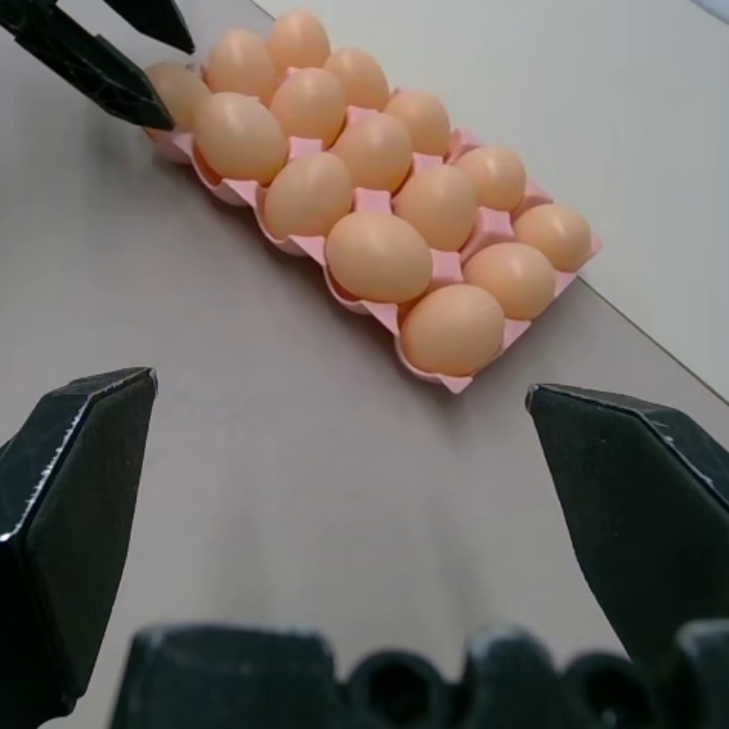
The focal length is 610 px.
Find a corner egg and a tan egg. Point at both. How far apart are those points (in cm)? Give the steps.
Corner egg: at (514, 272), depth ≈ 27.6 cm
Tan egg: at (453, 329), depth ≈ 25.8 cm
Gap in the image plane ≈ 4.2 cm
Depth gap = 27.6 - 25.8 = 1.8 cm
Distance = √(gap in the image plane² + depth gap²) = √(4.2² + 1.8²) = 4.6 cm
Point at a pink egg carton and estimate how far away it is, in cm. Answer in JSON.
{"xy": [494, 226], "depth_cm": 29.8}
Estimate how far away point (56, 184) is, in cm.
31.6
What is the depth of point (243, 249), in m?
0.315
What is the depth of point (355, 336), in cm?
29.6
